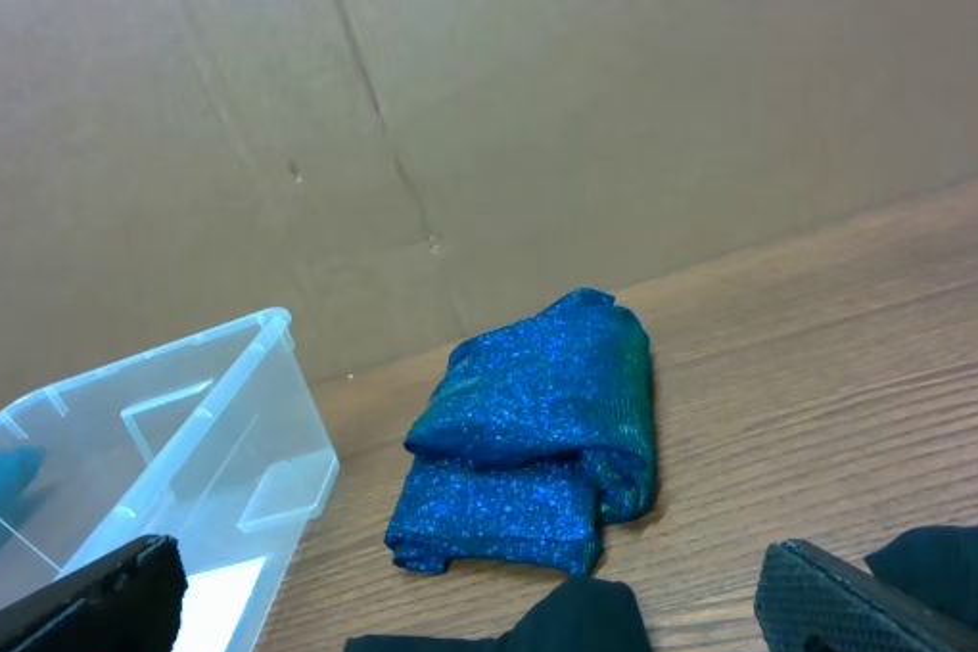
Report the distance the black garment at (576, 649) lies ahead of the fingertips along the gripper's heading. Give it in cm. 12.0 centimeters
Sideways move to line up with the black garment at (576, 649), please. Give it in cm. right by 4.6 centimeters
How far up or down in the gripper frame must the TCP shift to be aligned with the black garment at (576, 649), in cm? down by 16.4 centimeters
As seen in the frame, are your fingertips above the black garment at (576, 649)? yes
